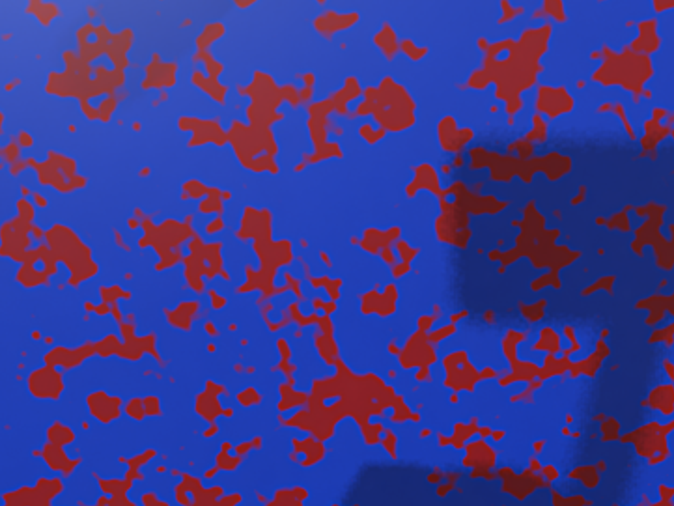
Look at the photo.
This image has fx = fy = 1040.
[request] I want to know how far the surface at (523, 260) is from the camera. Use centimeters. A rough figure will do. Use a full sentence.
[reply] The image puts the surface at (523, 260) at a depth of 26 cm.
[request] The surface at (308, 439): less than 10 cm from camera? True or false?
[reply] False
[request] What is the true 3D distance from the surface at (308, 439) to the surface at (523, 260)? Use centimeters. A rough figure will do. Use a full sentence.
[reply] The distance separating the surface at (308, 439) and the surface at (523, 260) is roughly 7 cm.
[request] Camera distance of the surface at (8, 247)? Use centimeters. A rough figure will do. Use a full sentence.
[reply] From the lens, the surface at (8, 247) is about 25 cm away.
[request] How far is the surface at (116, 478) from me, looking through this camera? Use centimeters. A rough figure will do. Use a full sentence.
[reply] The surface at (116, 478) sits 28 cm from the camera.
